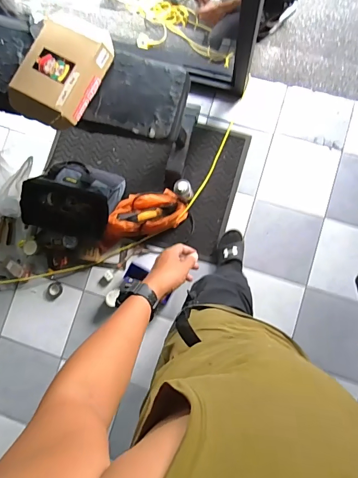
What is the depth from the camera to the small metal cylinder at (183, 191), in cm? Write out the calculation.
Edges: (176, 181), (191, 199)
True size across the line of sight ~ 10.0 cm
Size in pixels = sqrt((191 - 176)**2 + (199 - 181)**2) = 23 px
Focal length ~ 350 px
Distance from the camera = focal length * true size / size in pixels = 350 * 10.0 / 23 = 152.2 cm
